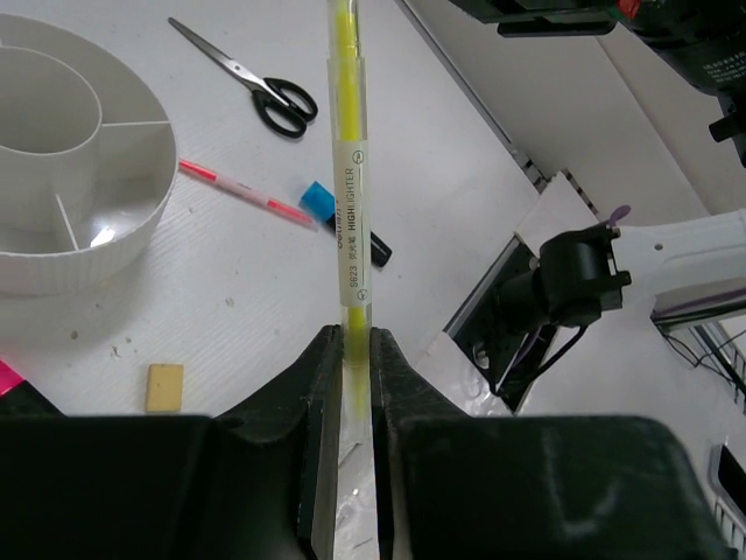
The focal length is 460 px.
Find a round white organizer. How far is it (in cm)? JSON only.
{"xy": [86, 180], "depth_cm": 26.3}
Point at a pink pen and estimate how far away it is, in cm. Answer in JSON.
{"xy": [222, 181], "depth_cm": 39.1}
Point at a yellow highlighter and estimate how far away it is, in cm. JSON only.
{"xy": [345, 61], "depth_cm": 12.1}
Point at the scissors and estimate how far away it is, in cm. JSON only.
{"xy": [268, 90], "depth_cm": 44.8}
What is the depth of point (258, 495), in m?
0.051
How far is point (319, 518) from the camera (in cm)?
7.7
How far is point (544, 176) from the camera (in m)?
0.741
